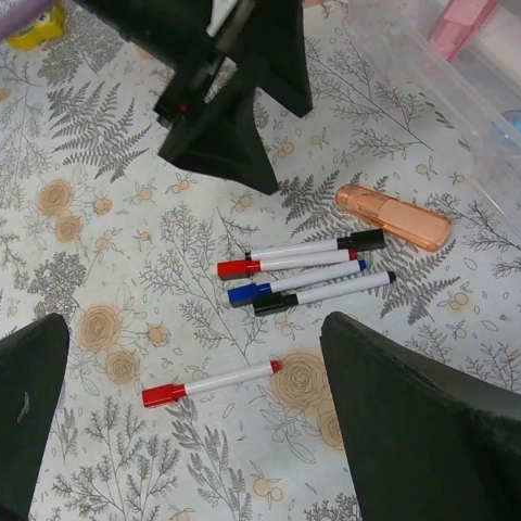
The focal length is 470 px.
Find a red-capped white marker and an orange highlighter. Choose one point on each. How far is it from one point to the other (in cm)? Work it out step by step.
Red-capped white marker: pixel (167, 393), depth ≈ 35.0 cm
Orange highlighter: pixel (414, 223), depth ≈ 33.9 cm
Gap across the image ≈ 21.9 cm
Depth gap = 35.0 − 33.9 = 1.1 cm
Total distance = √(gap across the image² + depth gap²) = √(21.9² + 1.1²) = 21.9 cm
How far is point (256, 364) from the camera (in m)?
0.350
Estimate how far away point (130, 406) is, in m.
0.367
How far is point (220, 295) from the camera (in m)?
0.377
